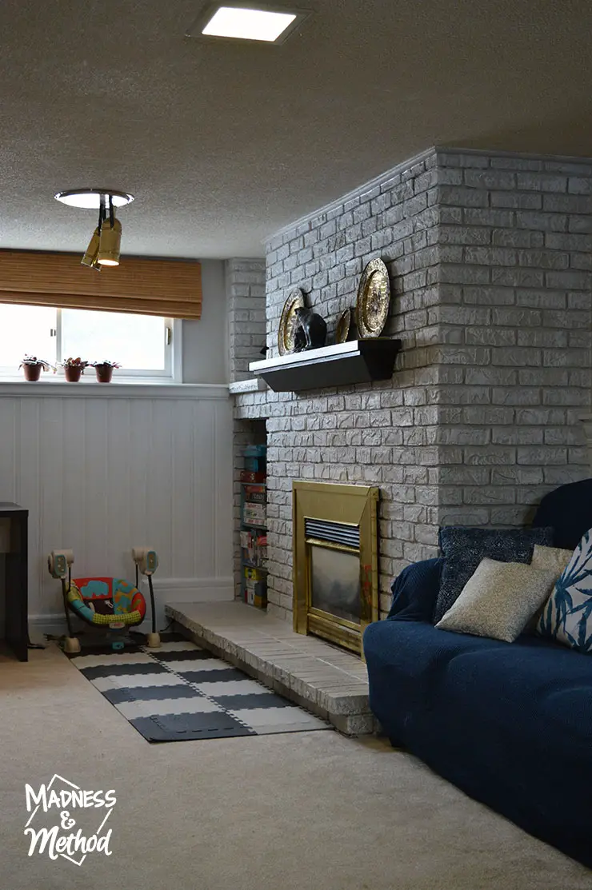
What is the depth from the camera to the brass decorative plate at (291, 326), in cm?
569.1
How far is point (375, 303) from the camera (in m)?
4.730
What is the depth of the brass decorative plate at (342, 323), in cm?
500.8
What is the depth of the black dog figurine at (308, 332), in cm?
514.8
